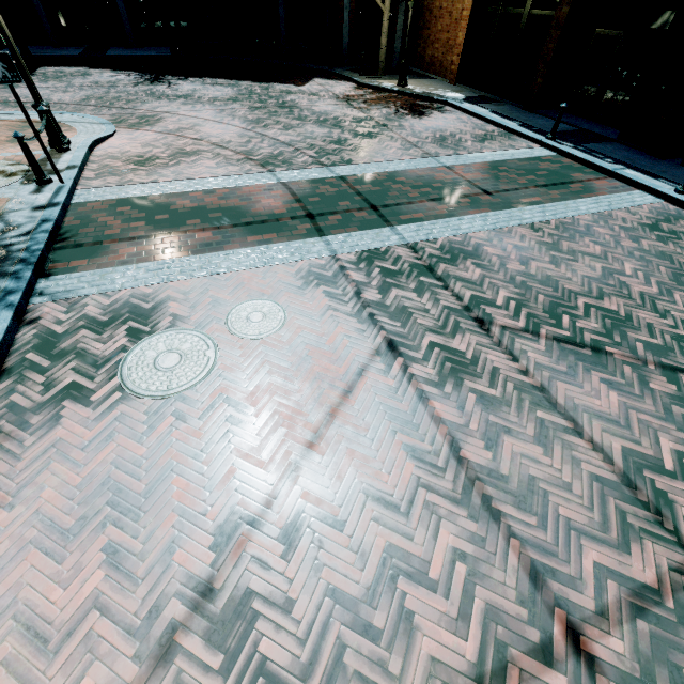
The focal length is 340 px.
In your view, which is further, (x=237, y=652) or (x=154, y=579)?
(x=154, y=579)

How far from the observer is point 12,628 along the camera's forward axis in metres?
2.23

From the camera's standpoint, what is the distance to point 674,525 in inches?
111

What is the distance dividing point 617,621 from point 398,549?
1536 mm

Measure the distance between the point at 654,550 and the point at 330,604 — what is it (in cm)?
255

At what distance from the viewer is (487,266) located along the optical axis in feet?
17.8

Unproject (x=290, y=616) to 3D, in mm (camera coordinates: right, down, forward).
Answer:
(-353, 1866, 2328)

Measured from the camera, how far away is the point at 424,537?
2.69 meters

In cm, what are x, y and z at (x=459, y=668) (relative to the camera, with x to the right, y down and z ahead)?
(74, 208, 217)

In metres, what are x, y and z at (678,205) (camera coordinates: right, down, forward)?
(7.17, -2.91, 7.30)

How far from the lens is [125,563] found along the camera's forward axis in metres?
2.50

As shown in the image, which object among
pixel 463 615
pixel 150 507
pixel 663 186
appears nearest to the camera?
pixel 463 615

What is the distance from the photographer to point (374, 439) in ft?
10.7

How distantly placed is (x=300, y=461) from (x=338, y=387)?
2.94 feet

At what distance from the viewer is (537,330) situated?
14.5 feet

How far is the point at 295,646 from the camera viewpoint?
2.22m

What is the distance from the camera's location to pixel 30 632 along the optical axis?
2.23 m

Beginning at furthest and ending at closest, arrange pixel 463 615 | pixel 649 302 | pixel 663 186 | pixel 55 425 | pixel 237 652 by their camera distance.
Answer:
pixel 663 186
pixel 649 302
pixel 55 425
pixel 463 615
pixel 237 652

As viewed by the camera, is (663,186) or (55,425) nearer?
(55,425)

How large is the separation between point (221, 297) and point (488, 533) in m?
4.02

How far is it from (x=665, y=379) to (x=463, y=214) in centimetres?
425

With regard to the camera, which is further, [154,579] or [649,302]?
[649,302]

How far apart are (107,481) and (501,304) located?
16.2 ft
